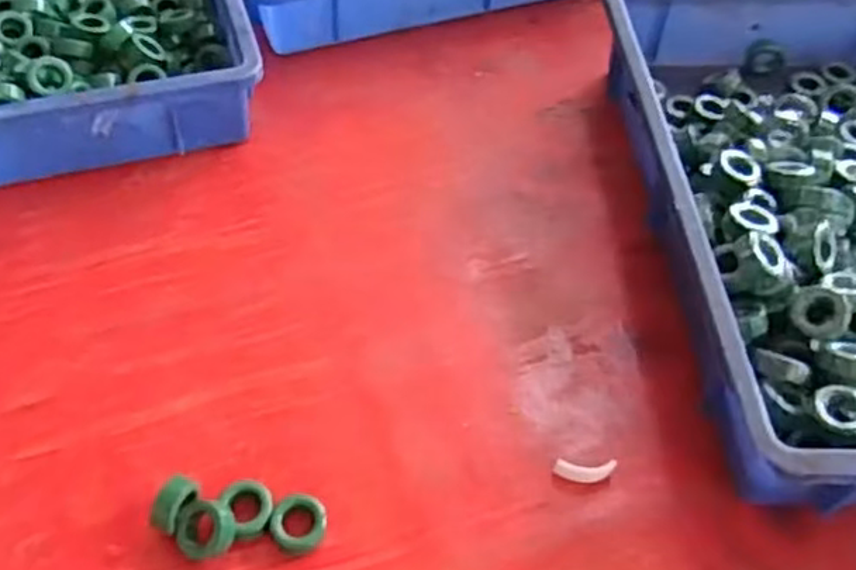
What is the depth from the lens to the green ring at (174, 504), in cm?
46.1
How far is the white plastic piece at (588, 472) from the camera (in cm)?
49.2
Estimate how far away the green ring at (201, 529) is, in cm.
45.5
